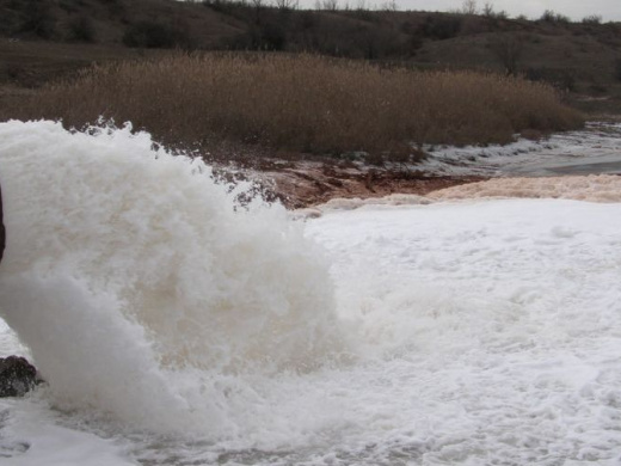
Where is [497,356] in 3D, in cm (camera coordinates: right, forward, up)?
(109, 509, -72)

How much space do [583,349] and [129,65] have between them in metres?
13.0

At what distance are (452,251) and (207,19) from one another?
150 feet

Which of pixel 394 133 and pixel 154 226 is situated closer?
pixel 154 226

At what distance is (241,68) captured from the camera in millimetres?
16635

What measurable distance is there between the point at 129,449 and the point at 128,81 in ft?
39.8

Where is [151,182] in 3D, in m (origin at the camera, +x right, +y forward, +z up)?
(-0.86, 4.71, 0.28)

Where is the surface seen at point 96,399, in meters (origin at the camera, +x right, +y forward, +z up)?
(-1.05, 4.23, -0.81)

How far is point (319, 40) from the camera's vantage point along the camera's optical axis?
1834 inches

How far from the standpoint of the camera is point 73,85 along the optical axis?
1567 centimetres

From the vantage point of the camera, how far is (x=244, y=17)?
5250cm

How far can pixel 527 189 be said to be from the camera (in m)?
10.7

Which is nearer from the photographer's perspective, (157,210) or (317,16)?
(157,210)

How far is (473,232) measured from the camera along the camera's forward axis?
27.0ft

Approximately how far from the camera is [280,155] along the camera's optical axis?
14103 millimetres

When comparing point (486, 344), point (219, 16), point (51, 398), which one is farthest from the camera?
point (219, 16)

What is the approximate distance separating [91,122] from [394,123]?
5.99 metres

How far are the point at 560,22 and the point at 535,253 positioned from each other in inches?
2893

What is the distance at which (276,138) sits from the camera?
14789 millimetres

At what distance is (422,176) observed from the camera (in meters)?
14.6

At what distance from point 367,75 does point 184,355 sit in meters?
14.5

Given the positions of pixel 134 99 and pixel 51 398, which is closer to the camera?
pixel 51 398

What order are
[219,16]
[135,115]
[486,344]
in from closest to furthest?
[486,344] → [135,115] → [219,16]
